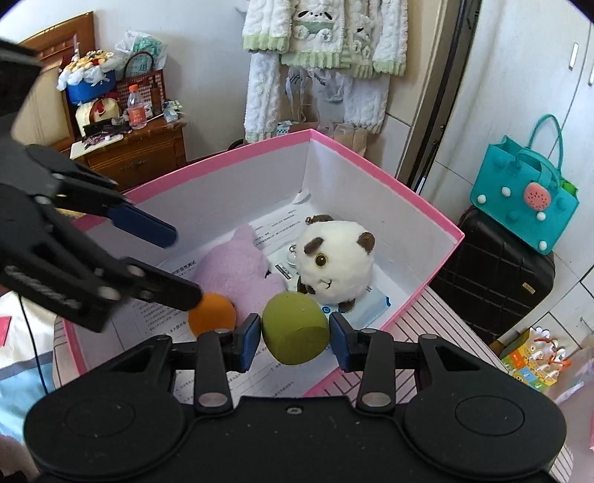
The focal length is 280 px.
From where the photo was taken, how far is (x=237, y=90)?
1191 millimetres

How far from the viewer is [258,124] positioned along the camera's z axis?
82.0 cm

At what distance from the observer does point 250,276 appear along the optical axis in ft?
0.771

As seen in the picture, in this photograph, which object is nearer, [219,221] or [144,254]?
[144,254]

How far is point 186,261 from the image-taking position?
27.6 centimetres

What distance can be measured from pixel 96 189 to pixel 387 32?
0.946 metres

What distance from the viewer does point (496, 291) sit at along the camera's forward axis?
0.634 m

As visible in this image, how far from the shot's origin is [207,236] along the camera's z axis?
0.285 m

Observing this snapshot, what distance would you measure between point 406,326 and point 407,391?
69 millimetres

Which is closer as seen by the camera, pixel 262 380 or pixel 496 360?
pixel 262 380

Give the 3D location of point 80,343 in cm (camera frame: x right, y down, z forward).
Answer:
(-12.8, 5.1, 12.3)

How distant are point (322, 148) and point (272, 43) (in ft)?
1.762

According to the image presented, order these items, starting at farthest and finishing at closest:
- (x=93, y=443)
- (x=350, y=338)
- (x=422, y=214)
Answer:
(x=422, y=214)
(x=350, y=338)
(x=93, y=443)

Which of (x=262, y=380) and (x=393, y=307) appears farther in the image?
(x=393, y=307)

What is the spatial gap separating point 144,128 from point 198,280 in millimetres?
853

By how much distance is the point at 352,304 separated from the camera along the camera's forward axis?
242 mm

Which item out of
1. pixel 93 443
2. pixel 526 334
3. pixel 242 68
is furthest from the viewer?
pixel 242 68

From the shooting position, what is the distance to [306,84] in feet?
4.001

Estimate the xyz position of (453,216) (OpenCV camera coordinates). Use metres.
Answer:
(0.571, -0.151, 0.872)

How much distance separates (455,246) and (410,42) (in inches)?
37.64

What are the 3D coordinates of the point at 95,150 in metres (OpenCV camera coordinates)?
(-0.661, -0.359, 0.693)

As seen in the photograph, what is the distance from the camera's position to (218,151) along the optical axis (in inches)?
55.02

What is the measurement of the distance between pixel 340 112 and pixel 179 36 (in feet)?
2.710
